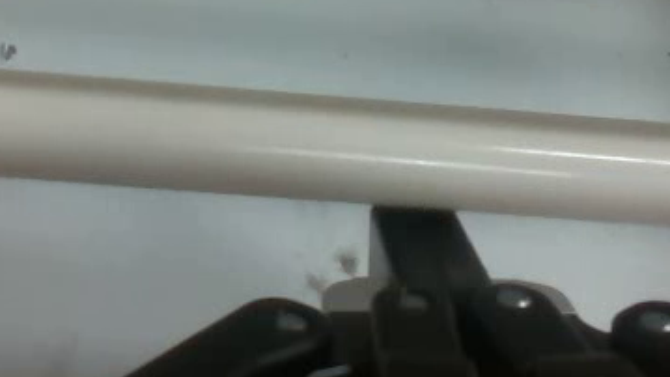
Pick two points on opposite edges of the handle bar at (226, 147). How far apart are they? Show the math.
Actual span ≈ 1.7 cm
Edge pixels: (223, 193), (231, 91)
Span in the image = √((231 - 223)² + (193 - 91)²) = 102 px
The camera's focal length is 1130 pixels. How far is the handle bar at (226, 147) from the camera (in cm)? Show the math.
Depth = focal length × actual span / span in the image = 1130 × 1.7 / 102 = 18.8 cm
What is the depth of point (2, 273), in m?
0.299
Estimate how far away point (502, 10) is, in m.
0.386
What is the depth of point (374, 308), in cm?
13.5
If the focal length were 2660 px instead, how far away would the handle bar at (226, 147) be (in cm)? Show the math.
Depth = focal length × actual span / span in the image = 2660 × 1.7 / 102 = 44.3 cm
